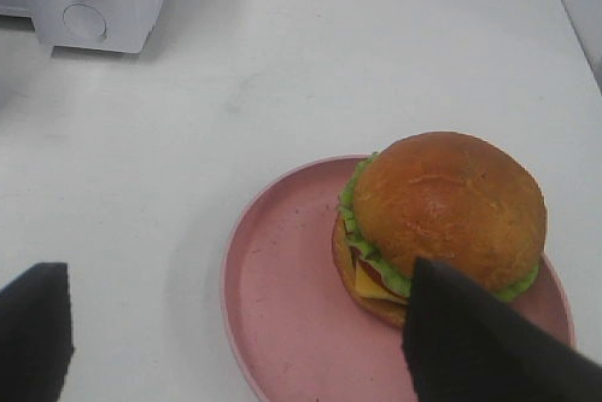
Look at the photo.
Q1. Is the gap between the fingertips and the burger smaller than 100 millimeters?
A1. No.

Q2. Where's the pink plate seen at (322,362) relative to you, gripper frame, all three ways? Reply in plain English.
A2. Looks like 55 millimeters to the right, 175 millimeters down and 189 millimeters forward.

